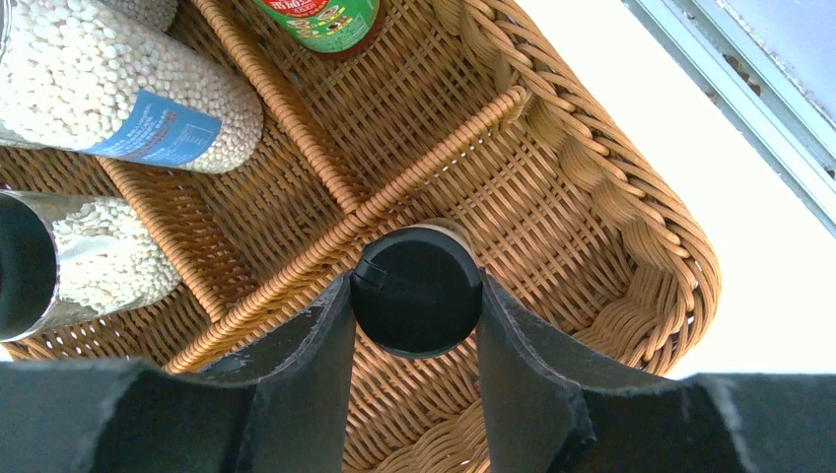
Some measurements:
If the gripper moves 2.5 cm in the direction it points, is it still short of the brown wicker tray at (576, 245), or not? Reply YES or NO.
YES

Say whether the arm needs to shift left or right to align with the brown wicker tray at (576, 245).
Right

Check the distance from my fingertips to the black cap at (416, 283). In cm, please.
Approx. 2.4 cm

